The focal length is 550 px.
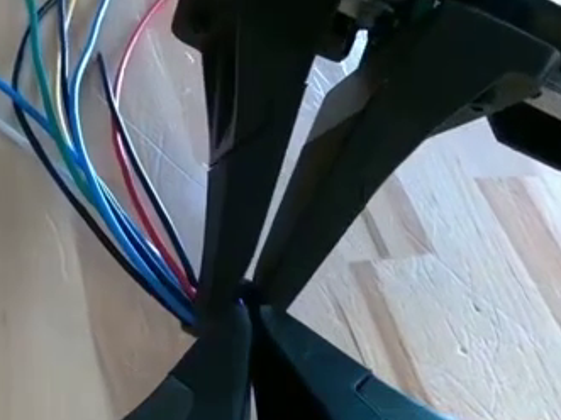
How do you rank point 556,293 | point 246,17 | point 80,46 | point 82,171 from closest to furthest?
1. point 246,17
2. point 82,171
3. point 80,46
4. point 556,293

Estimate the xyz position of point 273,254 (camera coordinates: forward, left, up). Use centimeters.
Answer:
(12.1, 0.2, -1.0)

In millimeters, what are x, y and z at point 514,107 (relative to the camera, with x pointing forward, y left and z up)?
(176, -69, 30)

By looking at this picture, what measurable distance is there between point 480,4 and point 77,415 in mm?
132

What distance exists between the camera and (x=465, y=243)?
228 mm

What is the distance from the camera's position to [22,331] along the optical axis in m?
0.129

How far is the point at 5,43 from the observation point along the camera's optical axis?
0.178 m

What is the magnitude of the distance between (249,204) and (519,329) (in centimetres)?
14.3

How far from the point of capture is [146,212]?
0.167m

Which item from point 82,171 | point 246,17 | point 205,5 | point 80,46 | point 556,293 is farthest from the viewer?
point 556,293

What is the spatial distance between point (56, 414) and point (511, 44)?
0.127 metres

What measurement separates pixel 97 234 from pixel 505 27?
113 millimetres

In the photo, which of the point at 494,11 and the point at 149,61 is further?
the point at 149,61

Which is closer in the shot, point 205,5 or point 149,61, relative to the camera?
point 205,5

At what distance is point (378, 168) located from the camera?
0.121m

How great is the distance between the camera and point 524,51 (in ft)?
0.384

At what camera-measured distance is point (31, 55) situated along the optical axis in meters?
0.180

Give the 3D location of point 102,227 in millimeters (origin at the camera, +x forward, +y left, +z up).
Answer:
(157, 53, -5)

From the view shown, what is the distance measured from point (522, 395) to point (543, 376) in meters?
0.015

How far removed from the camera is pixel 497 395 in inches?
7.52

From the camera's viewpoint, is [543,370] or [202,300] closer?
[202,300]

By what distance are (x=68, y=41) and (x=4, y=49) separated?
0.024 meters

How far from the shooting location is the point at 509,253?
237 millimetres
